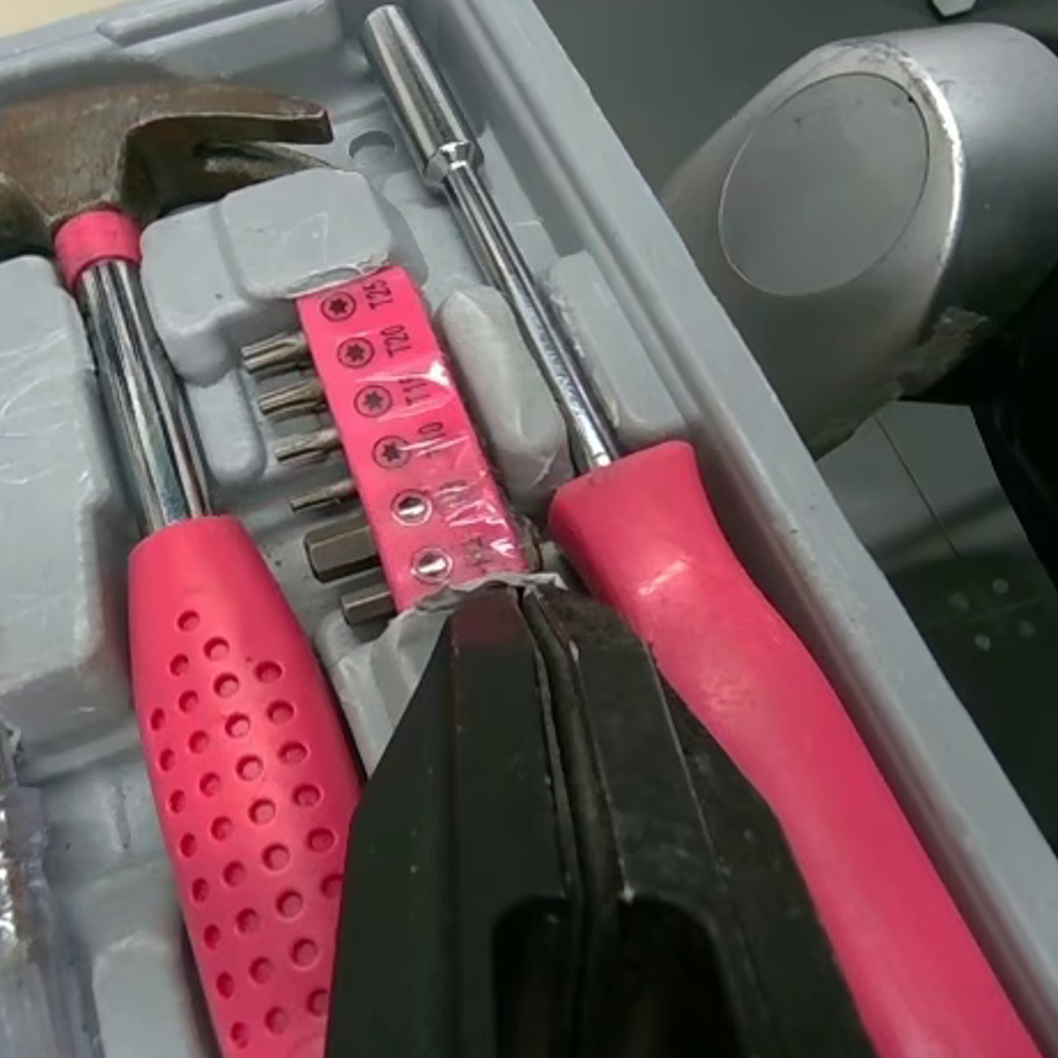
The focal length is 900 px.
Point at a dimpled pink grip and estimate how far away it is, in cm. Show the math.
Pixel: (253, 786)
Endpoints: (159, 818), (353, 773)
Apparent size = √((353 − 159)² + (818 − 773)²) = 199 px
Real size ≈ 1.9 cm
Distance from the camera = focal length × real size / apparent size = 900 × 1.9 / 199 = 8.6 cm
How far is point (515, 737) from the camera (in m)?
0.07
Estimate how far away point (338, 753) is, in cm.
9.0
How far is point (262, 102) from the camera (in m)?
0.12
